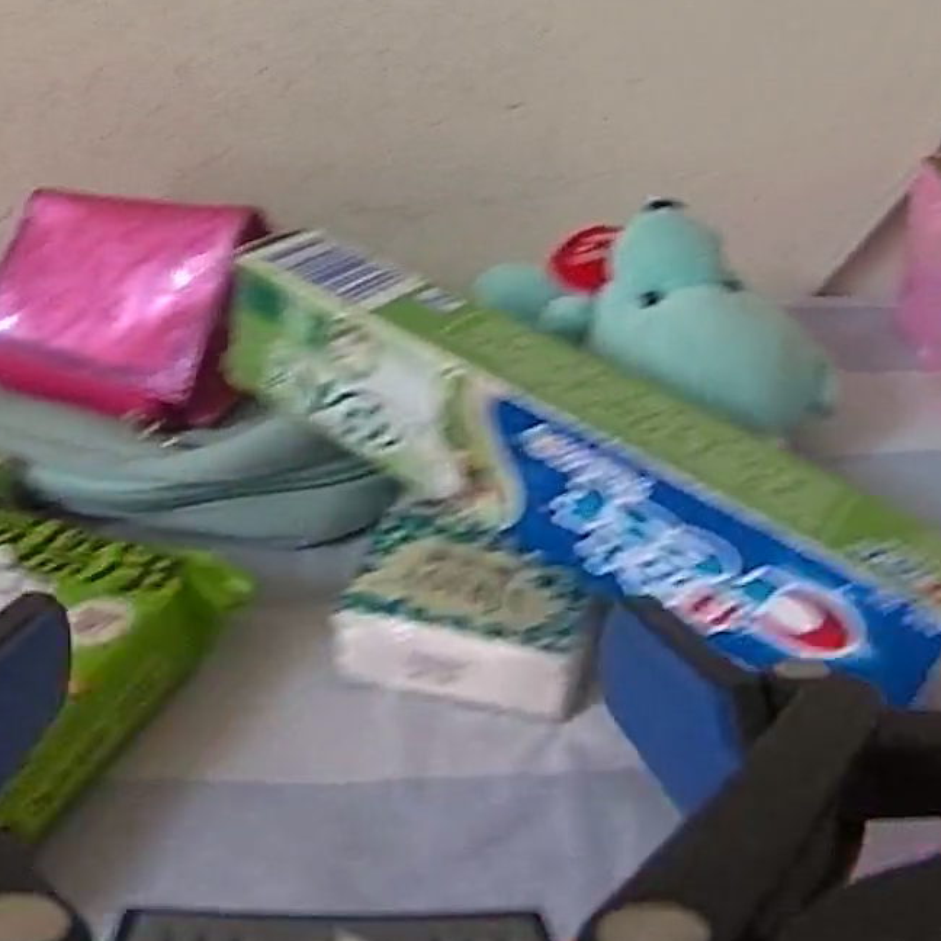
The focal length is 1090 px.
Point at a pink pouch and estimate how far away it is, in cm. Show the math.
Location: (119, 307)
Endpoints: (96, 415), (131, 199)
Size in the image = √((131 − 96)² + (415 − 199)²) = 219 px
Actual size ≈ 7.3 cm
Depth = focal length × actual size / size in the image = 1090 × 7.3 / 219 = 36.3 cm
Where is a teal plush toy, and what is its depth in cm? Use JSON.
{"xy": [691, 336], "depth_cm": 30.3}
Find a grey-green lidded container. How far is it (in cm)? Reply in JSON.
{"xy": [185, 474], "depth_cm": 29.8}
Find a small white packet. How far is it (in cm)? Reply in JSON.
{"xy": [452, 626], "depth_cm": 23.5}
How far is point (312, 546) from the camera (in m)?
0.304
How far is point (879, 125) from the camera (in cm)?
41.0
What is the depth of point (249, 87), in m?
0.408
